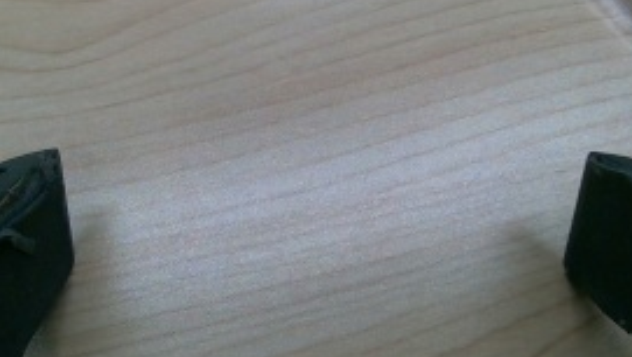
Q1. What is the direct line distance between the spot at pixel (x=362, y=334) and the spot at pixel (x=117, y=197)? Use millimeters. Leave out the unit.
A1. 54

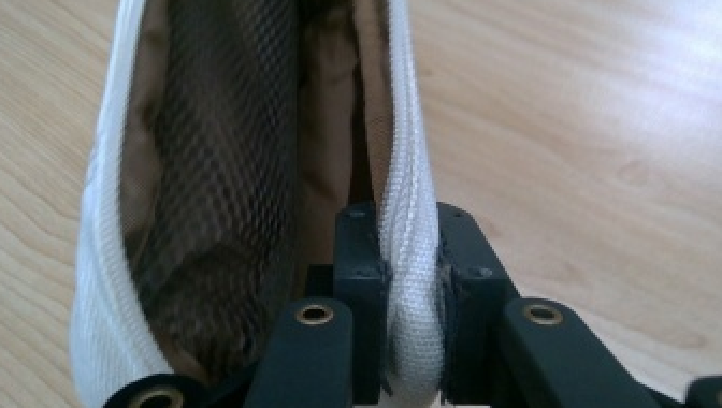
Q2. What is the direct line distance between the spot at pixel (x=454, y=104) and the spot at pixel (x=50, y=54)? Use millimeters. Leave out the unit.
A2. 224

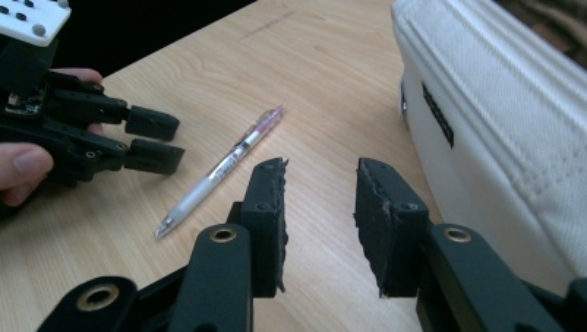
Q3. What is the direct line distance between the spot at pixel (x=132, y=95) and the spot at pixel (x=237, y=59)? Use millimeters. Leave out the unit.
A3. 121

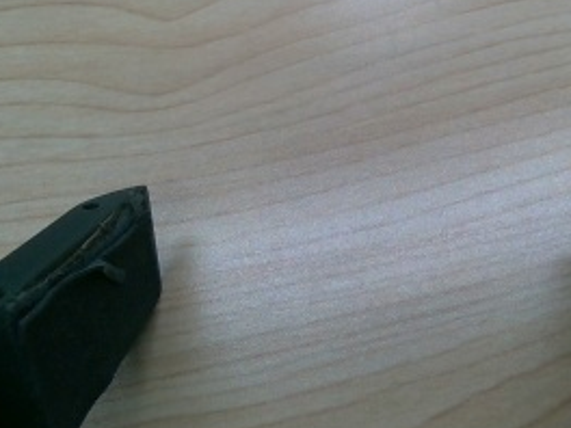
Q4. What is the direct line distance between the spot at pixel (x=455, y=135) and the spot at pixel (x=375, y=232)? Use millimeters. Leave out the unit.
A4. 31

